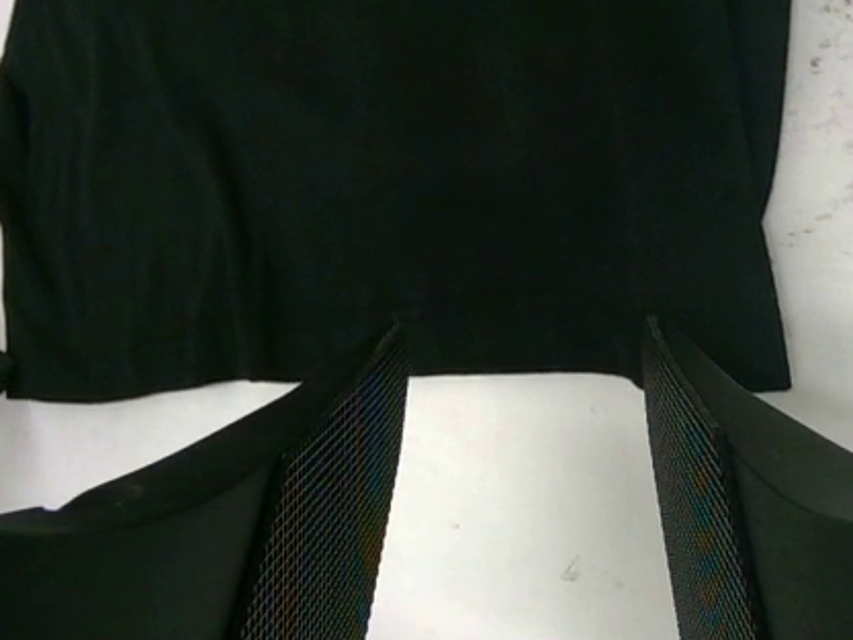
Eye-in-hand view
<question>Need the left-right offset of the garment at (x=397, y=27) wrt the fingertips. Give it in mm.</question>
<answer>left: 42 mm</answer>
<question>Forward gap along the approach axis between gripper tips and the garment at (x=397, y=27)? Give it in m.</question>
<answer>approx. 0.134 m</answer>
